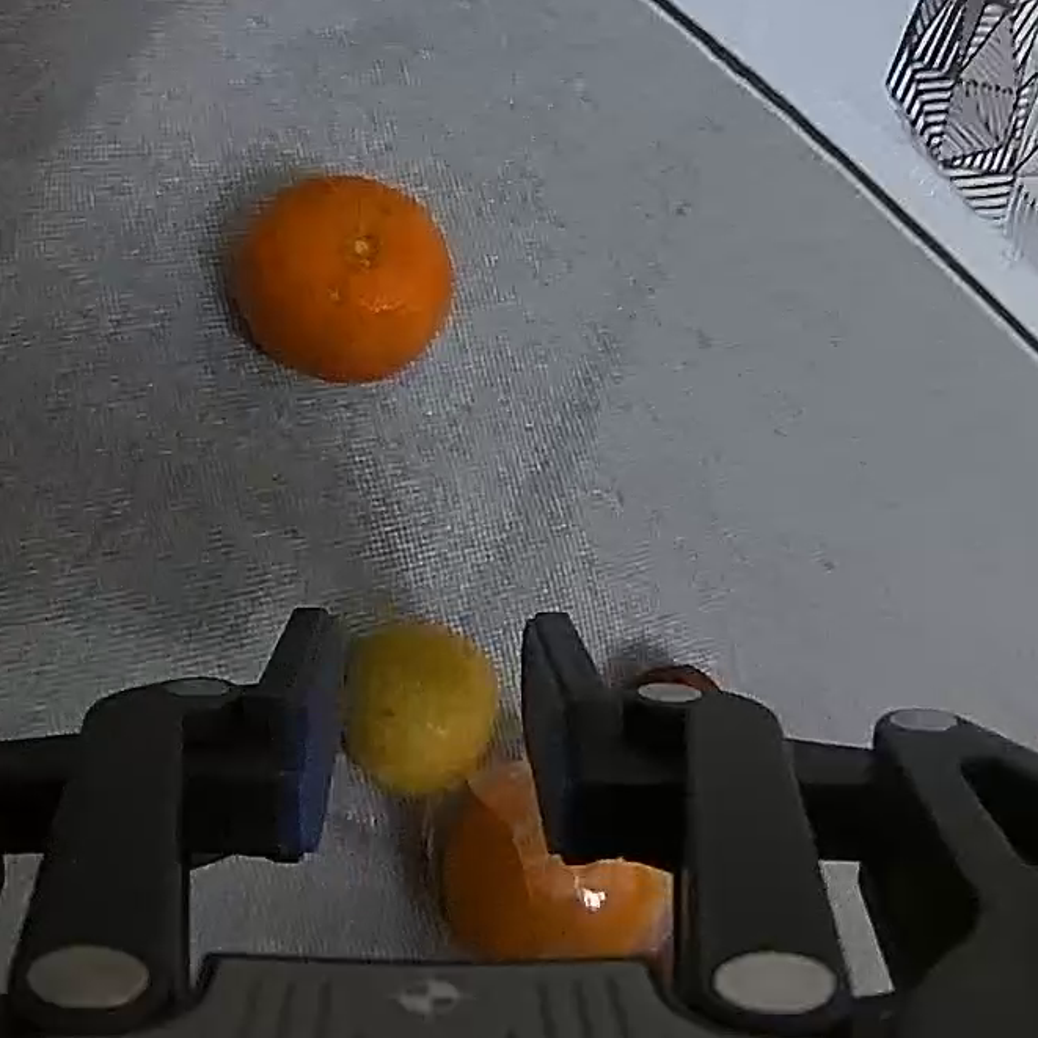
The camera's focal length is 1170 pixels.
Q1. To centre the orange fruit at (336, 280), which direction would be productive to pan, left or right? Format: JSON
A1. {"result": "left"}

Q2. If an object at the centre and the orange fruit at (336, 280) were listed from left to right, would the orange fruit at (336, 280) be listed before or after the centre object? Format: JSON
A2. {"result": "before"}

